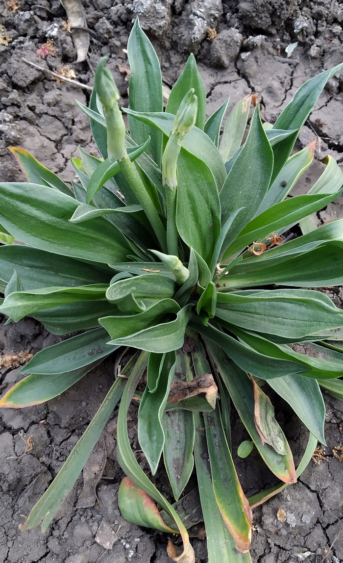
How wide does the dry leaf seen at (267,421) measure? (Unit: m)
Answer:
0.019 metres
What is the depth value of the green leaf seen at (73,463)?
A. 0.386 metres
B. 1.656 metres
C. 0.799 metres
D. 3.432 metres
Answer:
A
